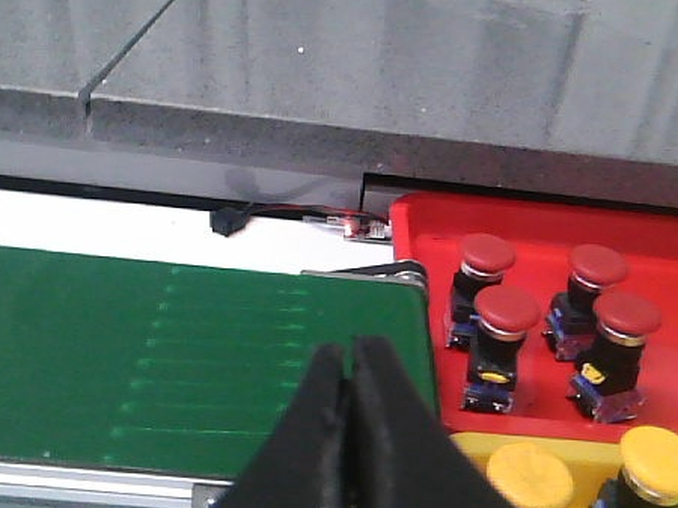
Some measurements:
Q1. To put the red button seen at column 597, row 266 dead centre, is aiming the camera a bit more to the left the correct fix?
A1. No

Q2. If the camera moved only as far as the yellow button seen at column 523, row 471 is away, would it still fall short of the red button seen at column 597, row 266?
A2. Yes

